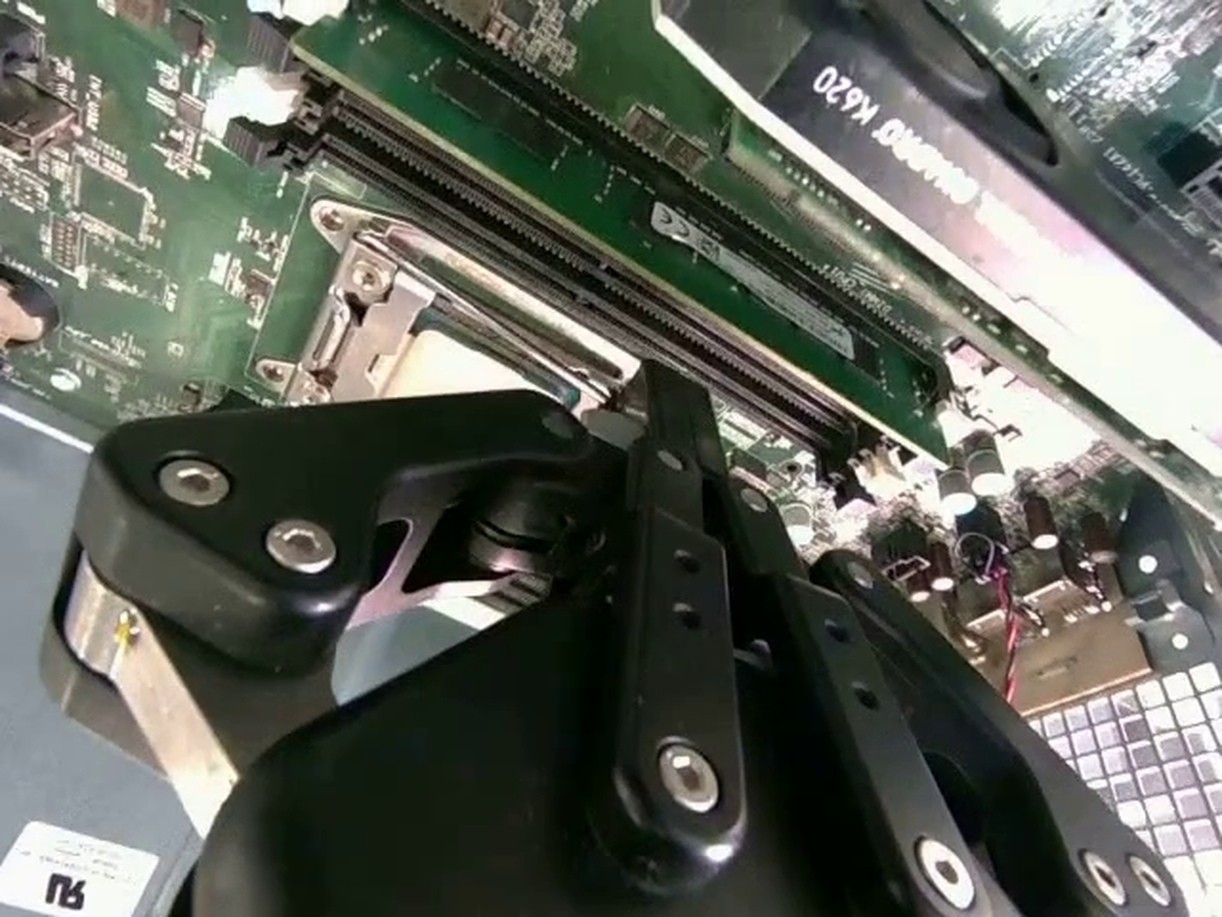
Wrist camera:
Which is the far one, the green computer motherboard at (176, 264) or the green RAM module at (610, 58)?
the green computer motherboard
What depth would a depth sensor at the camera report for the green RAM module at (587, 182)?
12.8 centimeters
